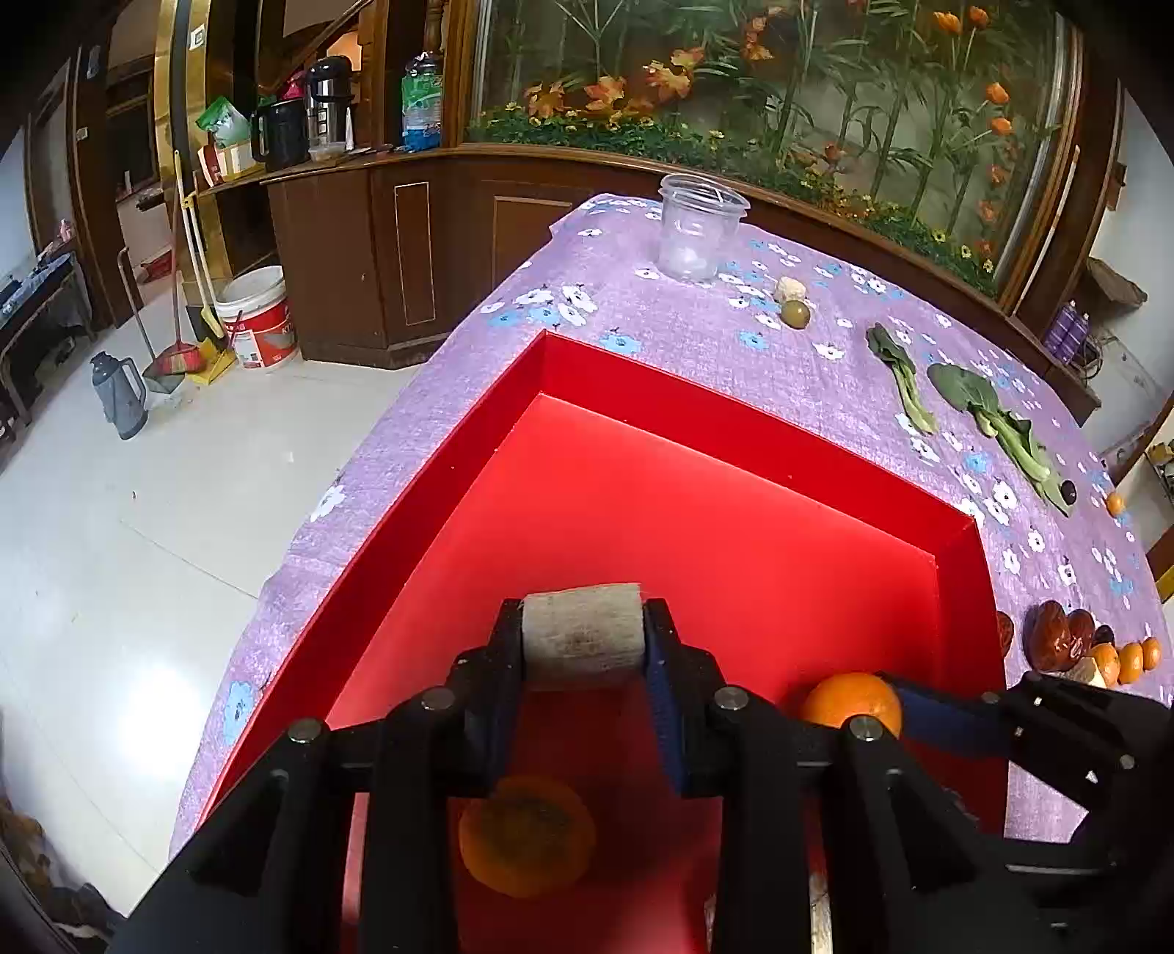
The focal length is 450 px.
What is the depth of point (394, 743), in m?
0.063
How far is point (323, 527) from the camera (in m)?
0.163
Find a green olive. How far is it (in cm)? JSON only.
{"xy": [795, 314], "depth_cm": 32.0}
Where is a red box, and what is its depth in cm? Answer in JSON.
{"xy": [734, 441], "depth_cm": 19.2}
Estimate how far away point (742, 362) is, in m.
0.278
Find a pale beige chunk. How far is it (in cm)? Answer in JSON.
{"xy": [584, 643], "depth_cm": 10.5}
